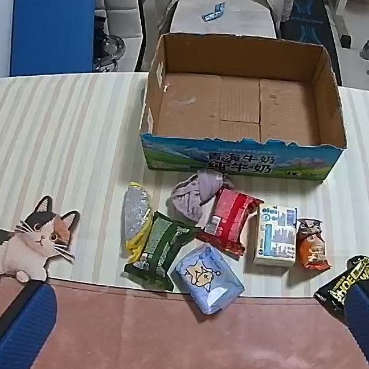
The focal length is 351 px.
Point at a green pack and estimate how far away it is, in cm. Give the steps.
Pixel: (158, 251)
Opposite edges: (145, 283), (174, 220)
Apparent span = sqrt((174 - 145)^2 + (283 - 220)^2) = 69 px
Actual span ≈ 10.4 cm
Depth = focal length * actual span / apparent span = 351 * 10.4 / 69 = 52.9 cm
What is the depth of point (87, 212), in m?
0.56
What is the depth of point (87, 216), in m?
0.56
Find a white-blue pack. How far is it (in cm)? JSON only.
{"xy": [276, 235], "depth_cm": 52.6}
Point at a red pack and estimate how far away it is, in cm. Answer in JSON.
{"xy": [229, 220], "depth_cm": 53.7}
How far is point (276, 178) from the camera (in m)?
0.60
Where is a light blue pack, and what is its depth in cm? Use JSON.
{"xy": [209, 277], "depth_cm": 48.1}
